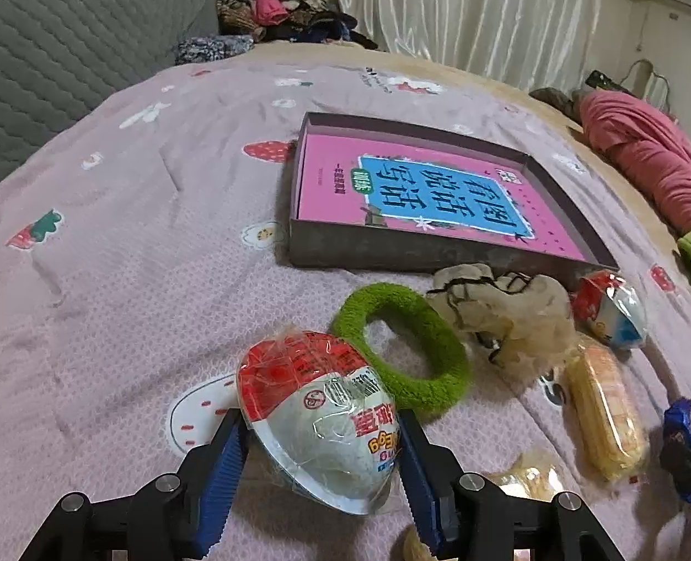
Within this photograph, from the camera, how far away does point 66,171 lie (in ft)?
0.923

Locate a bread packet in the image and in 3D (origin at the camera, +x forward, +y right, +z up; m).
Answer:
(605,411), at (0.136, 0.145, -0.065)

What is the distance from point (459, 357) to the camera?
6.52 inches

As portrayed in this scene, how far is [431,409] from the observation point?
144mm

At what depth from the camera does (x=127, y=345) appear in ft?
0.504

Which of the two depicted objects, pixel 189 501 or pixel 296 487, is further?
pixel 296 487

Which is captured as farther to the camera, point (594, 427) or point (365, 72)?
point (365, 72)

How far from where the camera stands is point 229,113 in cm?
41.4

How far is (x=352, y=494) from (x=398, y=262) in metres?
0.172

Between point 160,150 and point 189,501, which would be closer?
point 189,501

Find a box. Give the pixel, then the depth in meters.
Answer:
(439, 194), 0.321 meters

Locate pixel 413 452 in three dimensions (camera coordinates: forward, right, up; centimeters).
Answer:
(8.7, 2.0, -4.9)

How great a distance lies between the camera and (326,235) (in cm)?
22.0

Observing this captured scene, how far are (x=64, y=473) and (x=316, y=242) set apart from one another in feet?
0.656

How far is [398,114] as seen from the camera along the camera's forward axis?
0.465 m

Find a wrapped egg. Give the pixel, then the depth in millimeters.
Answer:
(323,420), 89 millimeters

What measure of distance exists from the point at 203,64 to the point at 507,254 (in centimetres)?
84.6

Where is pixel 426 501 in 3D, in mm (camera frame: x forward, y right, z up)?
(69, 21, -53)

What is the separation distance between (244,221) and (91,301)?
0.127 m

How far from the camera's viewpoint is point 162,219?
23.8 cm

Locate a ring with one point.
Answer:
[403,348]
